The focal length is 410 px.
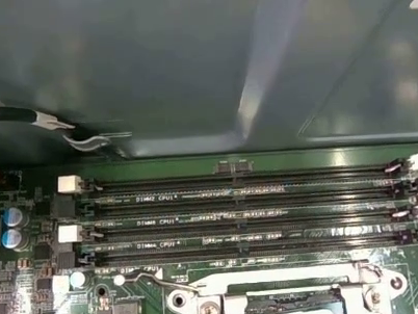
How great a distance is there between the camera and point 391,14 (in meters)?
0.096

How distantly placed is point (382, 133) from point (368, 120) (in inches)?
0.89

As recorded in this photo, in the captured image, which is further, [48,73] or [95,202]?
[95,202]

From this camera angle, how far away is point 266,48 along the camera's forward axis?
11.0cm

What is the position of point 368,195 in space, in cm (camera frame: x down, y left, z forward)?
(1.8, -7.1, 18.3)

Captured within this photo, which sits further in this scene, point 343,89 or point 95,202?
point 95,202

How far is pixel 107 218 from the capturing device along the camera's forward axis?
17.6 centimetres

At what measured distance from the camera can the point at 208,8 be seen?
0.307ft

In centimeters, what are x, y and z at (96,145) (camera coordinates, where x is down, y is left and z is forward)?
(-0.5, 4.6, 16.9)

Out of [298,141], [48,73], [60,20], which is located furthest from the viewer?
[298,141]

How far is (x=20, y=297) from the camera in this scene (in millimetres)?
169

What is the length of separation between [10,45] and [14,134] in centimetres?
5.6

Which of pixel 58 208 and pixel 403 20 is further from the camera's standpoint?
pixel 58 208

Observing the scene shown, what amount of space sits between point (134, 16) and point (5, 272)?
131 mm

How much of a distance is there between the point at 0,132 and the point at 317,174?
13.0cm

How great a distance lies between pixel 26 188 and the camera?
182 millimetres

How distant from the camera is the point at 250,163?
18.7cm

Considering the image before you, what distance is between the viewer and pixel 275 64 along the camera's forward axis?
0.385 feet

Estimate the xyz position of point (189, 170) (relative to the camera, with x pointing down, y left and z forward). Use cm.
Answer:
(0.6, 0.9, 18.5)

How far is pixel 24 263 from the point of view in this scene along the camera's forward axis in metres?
0.173

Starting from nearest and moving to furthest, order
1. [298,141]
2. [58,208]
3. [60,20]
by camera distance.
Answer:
[60,20]
[58,208]
[298,141]

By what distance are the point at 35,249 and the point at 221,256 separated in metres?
0.080

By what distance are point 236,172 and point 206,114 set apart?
0.130ft
